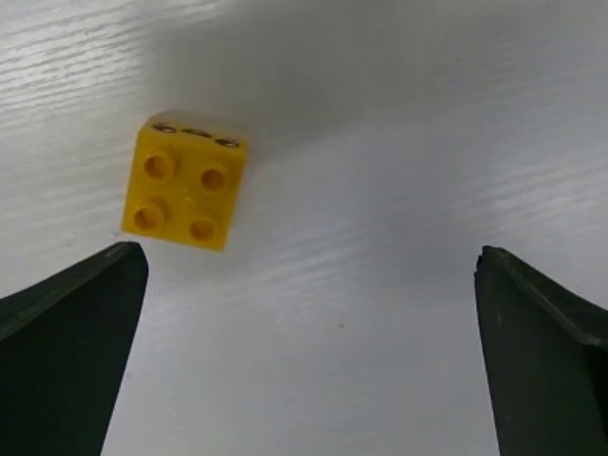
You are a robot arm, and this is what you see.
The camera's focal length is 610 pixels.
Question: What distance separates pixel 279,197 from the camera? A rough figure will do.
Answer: ~20 cm

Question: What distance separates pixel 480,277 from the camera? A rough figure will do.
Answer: ~14 cm

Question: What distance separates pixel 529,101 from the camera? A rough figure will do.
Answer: ~19 cm

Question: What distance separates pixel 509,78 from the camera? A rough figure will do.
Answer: ~19 cm

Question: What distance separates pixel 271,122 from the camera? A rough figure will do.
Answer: ~19 cm

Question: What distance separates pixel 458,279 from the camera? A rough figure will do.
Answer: ~22 cm

